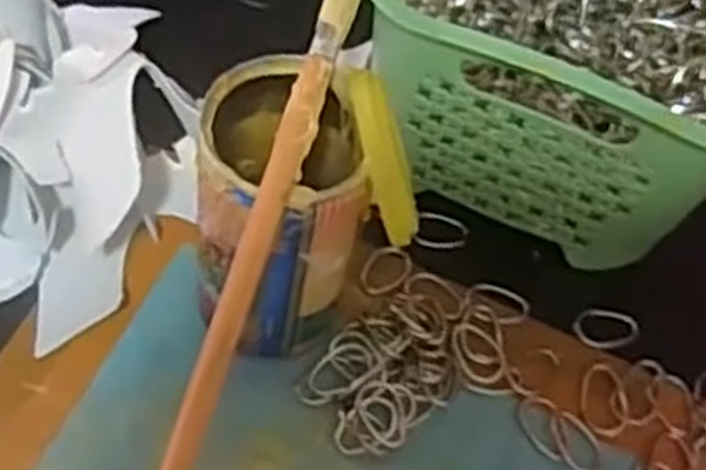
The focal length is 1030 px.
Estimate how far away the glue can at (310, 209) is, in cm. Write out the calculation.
Opposite edges: (281, 55), (281, 357)
Actual span ≈ 11.8 cm
Span in the image = 357 - 55 = 302 px
Distance = focal length × actual span / span in the image = 1030 × 11.8 / 302 = 40.2 cm
